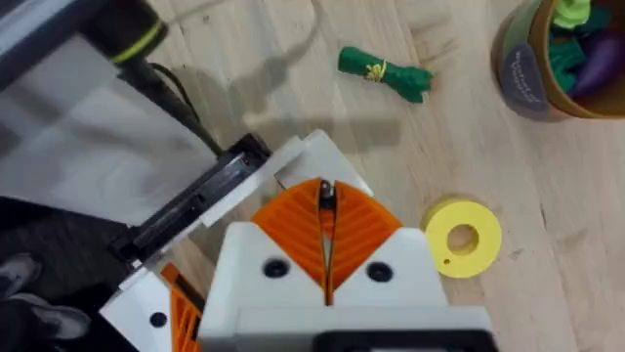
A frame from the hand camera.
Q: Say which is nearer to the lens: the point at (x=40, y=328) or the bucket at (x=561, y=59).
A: the bucket at (x=561, y=59)
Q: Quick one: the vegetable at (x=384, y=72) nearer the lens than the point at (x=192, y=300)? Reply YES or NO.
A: NO
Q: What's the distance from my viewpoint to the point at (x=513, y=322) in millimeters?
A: approx. 429 millimetres
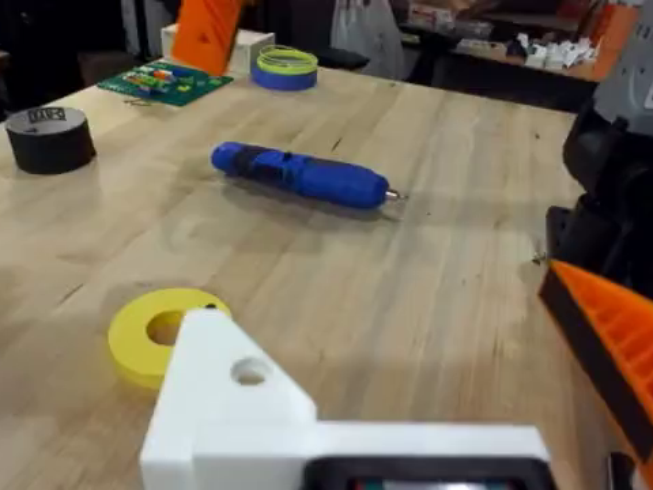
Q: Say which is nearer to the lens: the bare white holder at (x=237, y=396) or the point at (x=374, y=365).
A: the bare white holder at (x=237, y=396)
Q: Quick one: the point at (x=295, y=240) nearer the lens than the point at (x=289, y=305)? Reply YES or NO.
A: NO
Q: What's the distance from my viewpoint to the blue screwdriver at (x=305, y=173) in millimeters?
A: approx. 538 millimetres
